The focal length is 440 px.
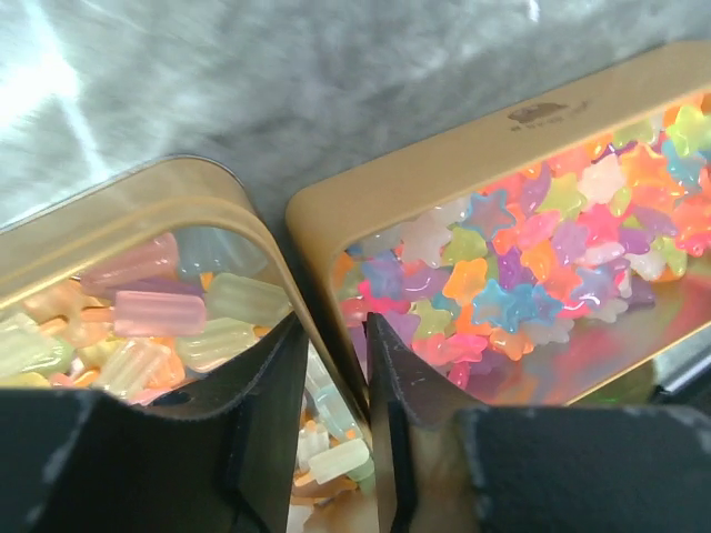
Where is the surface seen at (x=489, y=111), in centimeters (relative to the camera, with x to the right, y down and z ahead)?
(5.2, -6.1, 16.7)

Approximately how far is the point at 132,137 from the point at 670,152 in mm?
205

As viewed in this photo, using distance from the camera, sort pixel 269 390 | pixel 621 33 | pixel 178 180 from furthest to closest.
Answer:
1. pixel 621 33
2. pixel 178 180
3. pixel 269 390

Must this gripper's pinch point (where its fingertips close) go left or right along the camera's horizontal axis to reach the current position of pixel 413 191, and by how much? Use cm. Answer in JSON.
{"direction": "right", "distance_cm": 2.5}

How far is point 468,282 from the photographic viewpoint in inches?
7.22

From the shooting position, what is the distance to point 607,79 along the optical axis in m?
0.165

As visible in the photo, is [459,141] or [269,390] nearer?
[269,390]

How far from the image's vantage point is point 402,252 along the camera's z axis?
0.547 ft

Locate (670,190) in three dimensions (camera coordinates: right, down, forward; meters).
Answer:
(0.138, -0.034, 0.188)

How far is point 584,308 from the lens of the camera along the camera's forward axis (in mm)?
206

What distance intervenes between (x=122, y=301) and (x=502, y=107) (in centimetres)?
15.4

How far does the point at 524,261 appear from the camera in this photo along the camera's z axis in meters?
0.188

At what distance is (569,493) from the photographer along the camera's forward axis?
30 millimetres

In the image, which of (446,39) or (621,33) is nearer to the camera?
(446,39)

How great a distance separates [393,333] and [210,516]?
0.067m

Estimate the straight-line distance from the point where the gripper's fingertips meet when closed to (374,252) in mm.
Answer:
30

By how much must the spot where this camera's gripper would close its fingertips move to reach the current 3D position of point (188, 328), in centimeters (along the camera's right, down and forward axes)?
(-5.2, 0.3, 0.2)

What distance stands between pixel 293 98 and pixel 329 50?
0.73 inches

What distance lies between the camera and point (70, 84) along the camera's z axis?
11.8 centimetres

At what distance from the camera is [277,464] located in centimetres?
9.5

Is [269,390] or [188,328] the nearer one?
[269,390]

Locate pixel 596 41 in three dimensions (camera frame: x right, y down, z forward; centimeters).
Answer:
(9.6, -9.0, 17.0)

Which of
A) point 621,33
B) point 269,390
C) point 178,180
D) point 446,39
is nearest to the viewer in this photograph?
point 269,390

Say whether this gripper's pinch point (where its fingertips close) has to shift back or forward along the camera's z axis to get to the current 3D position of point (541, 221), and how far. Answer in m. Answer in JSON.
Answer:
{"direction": "forward", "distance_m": 0.032}

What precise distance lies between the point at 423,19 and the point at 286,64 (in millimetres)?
49

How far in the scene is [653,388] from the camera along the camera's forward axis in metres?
0.313

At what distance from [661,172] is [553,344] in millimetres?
88
